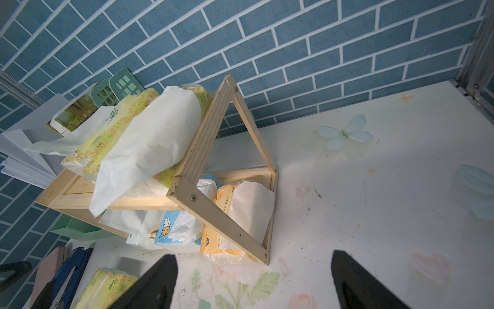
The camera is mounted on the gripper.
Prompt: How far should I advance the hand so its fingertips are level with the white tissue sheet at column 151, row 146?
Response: 2.7 inches

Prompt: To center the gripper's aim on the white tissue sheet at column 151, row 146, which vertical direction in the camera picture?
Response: up

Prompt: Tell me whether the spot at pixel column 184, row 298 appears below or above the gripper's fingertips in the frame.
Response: below

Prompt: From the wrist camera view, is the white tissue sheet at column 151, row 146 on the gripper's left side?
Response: yes

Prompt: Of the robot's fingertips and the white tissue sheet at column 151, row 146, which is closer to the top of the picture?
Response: the white tissue sheet at column 151, row 146

